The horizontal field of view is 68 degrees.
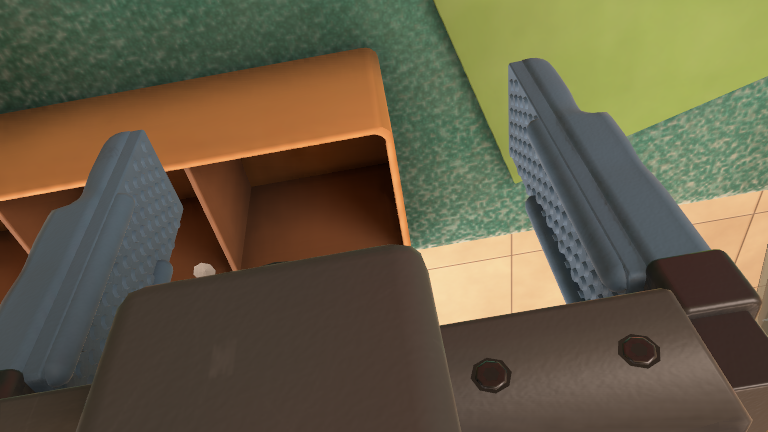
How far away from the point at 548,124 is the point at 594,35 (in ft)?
0.812

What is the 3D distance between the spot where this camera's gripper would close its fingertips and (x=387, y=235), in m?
0.180

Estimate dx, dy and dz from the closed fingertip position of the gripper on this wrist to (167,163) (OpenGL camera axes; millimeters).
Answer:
(-89, 4, -114)

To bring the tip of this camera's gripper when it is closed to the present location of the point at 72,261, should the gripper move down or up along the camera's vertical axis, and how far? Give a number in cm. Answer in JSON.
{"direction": "down", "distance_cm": 3.0}

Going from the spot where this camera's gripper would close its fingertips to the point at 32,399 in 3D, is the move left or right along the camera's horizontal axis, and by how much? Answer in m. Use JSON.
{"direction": "left", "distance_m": 0.033}

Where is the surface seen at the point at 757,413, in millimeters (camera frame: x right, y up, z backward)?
(51, -27, -78)

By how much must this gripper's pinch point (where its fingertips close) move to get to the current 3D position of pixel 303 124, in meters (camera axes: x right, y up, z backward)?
(-0.026, 0.024, -0.122)

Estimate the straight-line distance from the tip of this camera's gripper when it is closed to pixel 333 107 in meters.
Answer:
0.134

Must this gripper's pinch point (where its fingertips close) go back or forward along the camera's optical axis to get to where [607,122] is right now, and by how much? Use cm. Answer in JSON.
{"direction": "back", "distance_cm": 3.7}

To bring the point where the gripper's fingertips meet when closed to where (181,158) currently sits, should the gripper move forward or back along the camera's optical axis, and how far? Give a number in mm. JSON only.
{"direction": "forward", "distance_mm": 115}

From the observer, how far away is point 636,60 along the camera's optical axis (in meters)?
0.350

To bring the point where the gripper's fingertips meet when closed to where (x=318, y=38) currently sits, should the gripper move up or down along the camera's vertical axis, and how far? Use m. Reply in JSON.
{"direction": "up", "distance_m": 0.081}

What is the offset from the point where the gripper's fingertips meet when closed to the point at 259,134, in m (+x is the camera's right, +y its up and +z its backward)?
(-0.047, 0.019, -0.121)

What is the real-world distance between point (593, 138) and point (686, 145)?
13.35 inches

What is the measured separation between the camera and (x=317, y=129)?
273 millimetres

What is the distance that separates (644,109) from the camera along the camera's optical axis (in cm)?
37.5

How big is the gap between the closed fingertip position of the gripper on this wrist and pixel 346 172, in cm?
22.8

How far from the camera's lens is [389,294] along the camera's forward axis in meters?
0.052

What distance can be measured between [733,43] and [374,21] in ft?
0.722

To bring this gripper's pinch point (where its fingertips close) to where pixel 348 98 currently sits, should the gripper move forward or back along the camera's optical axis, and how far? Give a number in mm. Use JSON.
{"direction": "forward", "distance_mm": 134}
